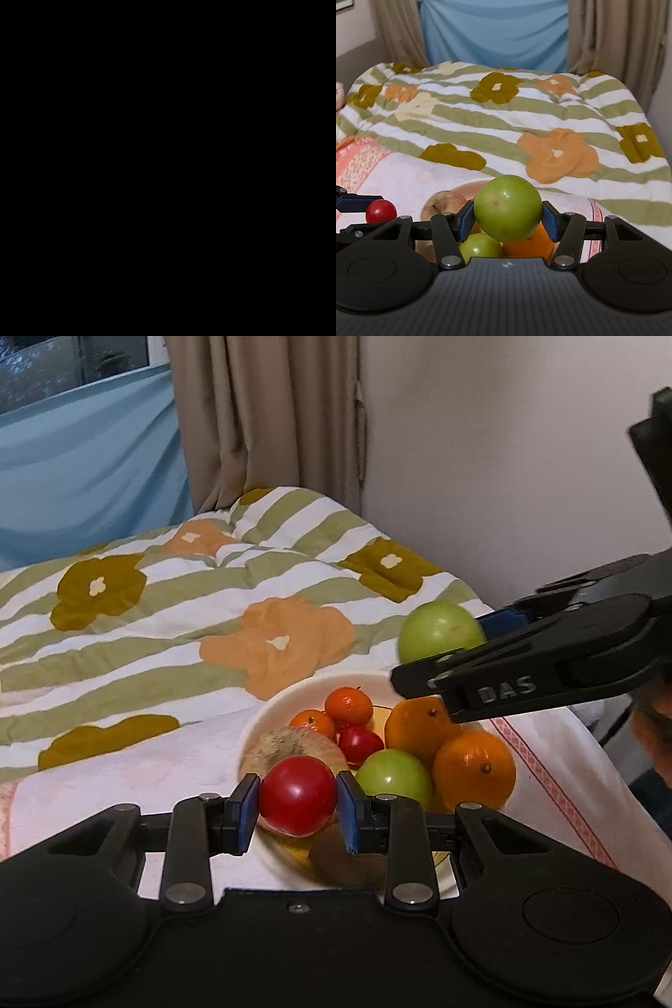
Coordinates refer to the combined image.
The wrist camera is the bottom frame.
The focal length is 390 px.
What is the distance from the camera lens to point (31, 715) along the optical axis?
54.7 centimetres

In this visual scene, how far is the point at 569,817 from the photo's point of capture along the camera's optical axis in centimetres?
27.6

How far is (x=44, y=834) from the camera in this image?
229 millimetres

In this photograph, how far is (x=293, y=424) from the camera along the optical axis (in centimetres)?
107.0

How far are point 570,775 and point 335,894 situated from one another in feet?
1.101

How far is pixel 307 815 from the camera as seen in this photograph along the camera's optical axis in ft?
0.449

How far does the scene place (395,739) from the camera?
0.937 feet

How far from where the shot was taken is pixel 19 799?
0.814 ft

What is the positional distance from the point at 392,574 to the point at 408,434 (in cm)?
57.5

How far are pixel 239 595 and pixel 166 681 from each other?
0.256 meters

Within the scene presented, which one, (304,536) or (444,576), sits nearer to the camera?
(444,576)

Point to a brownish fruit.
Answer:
[291,747]

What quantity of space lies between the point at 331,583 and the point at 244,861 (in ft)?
2.146

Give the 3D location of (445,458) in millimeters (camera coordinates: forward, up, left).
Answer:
(983, 629, -333)

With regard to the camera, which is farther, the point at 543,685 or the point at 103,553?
the point at 103,553

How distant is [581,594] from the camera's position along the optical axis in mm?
149

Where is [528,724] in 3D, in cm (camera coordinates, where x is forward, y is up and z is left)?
(35.0, -5.0, -19.4)

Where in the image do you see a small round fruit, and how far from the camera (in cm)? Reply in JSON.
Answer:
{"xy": [298, 802], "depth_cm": 13.6}

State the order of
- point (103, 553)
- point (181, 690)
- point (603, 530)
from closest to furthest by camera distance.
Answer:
1. point (181, 690)
2. point (603, 530)
3. point (103, 553)

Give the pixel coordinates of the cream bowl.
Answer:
[255,729]

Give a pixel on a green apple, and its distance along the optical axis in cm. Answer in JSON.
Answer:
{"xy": [392, 778], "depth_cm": 24.2}
